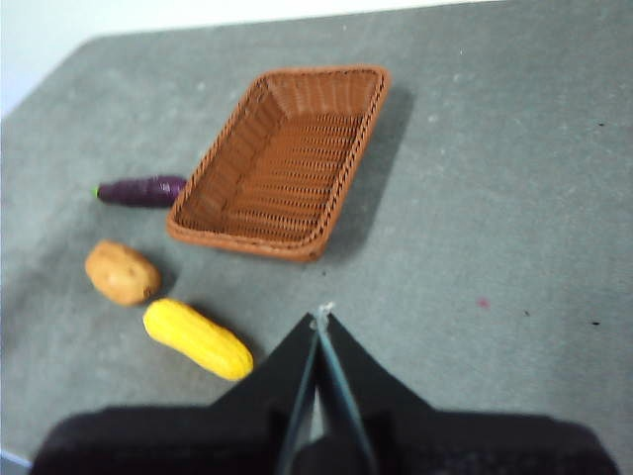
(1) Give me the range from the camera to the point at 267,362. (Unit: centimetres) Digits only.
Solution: 10
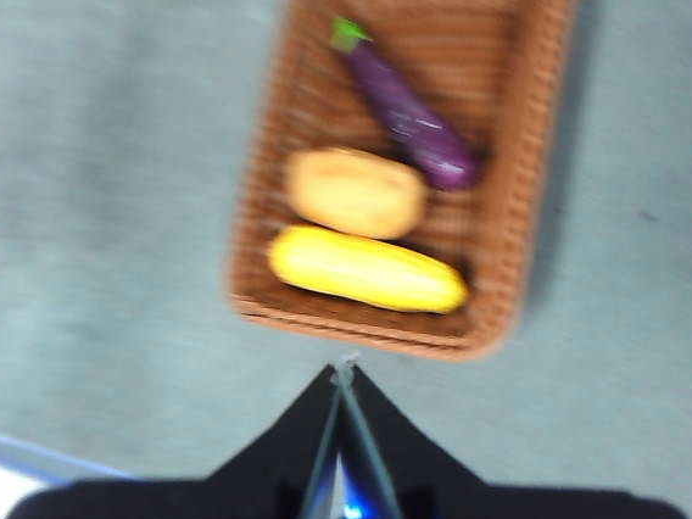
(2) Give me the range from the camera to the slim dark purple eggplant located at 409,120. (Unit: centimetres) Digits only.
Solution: 37
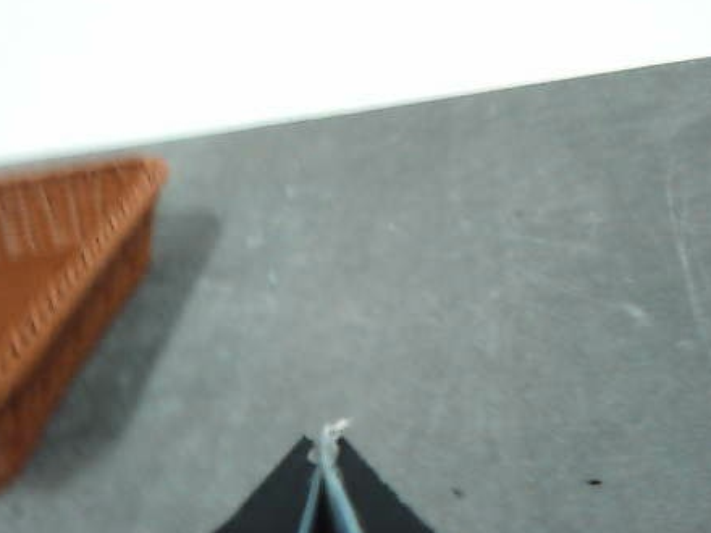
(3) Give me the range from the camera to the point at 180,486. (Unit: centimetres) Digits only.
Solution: 31
